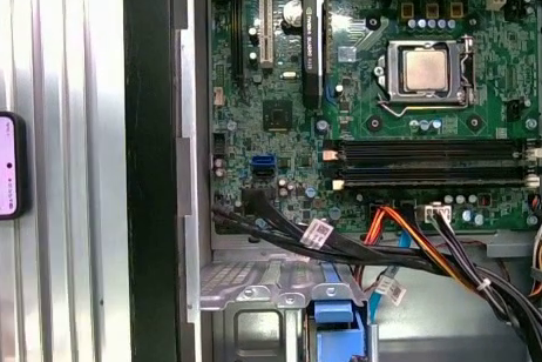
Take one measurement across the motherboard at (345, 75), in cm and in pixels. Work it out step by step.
Actual size ≈ 24.3 cm
Edge pixels: (212, 75), (539, 75)
Size in the image = 539 − 212 = 327 px
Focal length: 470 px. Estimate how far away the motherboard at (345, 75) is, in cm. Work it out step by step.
Depth = focal length × actual size ÷ size in the image = 470 × 24.3 ÷ 327 = 34.9 cm
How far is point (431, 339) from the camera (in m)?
0.364
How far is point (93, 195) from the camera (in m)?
0.354
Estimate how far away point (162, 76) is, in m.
0.182
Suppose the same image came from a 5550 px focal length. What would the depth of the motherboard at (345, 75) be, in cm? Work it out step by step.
Depth = focal length × actual size ÷ size in the image = 5550 × 24.3 ÷ 327 = 412.4 cm
